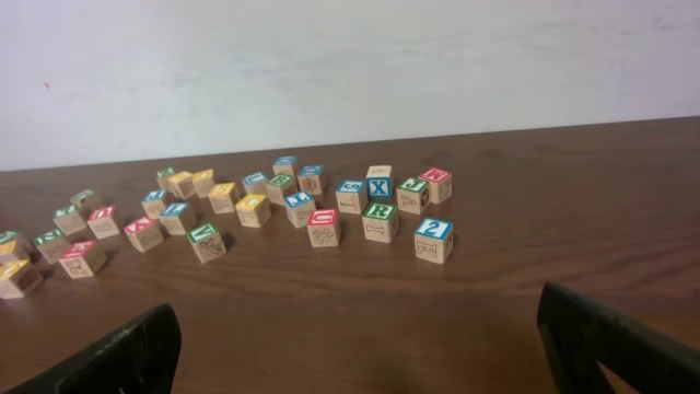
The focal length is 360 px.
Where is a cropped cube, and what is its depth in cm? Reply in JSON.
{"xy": [435, 175], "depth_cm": 42.9}
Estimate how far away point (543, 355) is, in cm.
25.2
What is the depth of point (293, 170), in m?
0.53
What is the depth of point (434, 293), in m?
0.32
